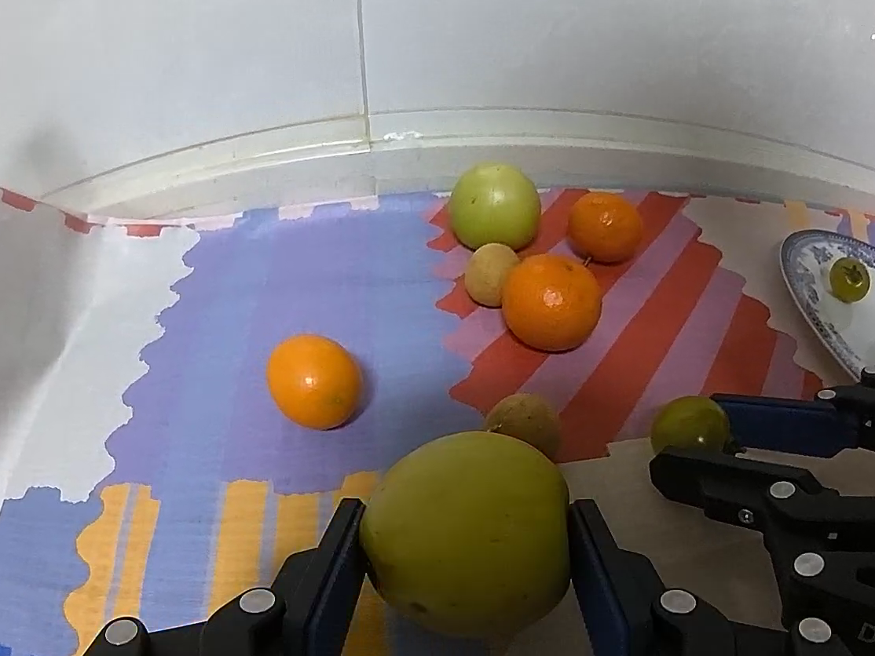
> In this picture, how far from the camera is the green apple seen at [496, 206]? [centimeters] Roughly is fine.
The depth of the green apple seen at [496, 206] is 23 centimetres.
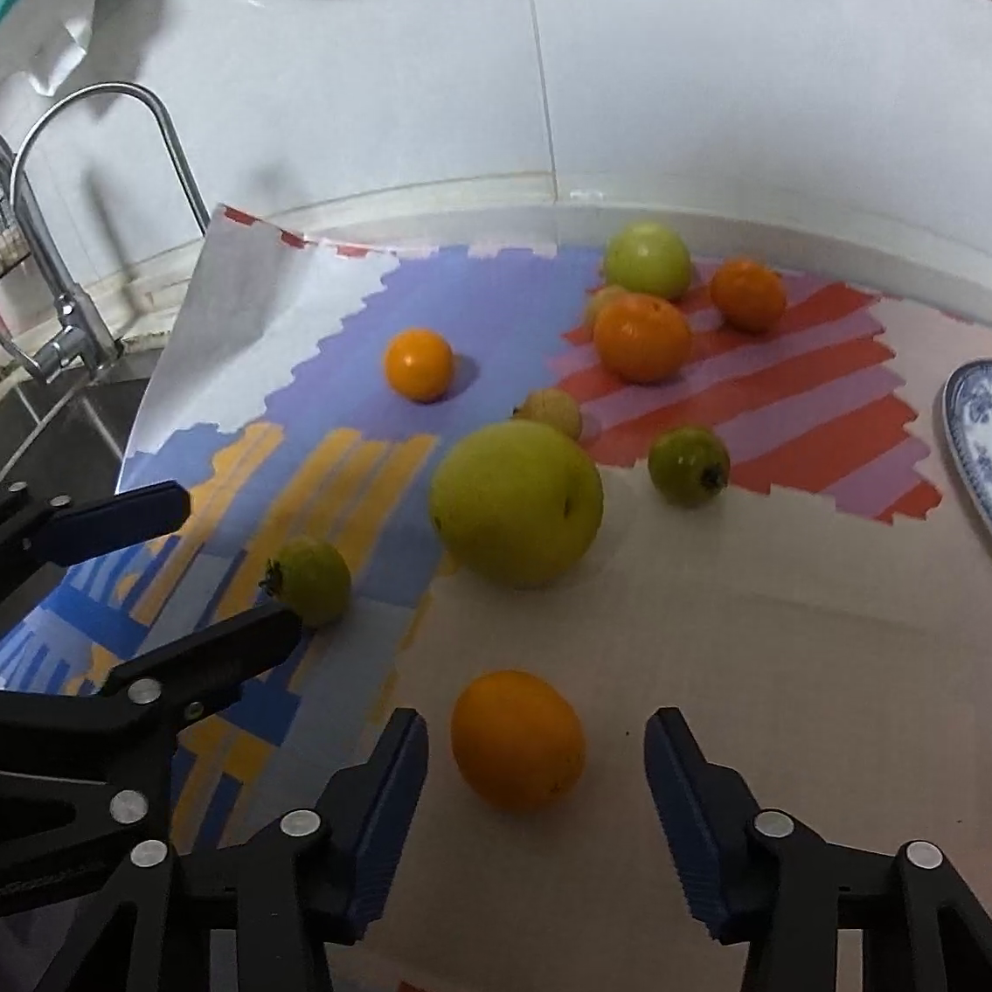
> In this picture, how far from the camera is the pale green apple seen at [516, 492]? [centimeters] Roughly is fine.
The depth of the pale green apple seen at [516, 492] is 14 centimetres.
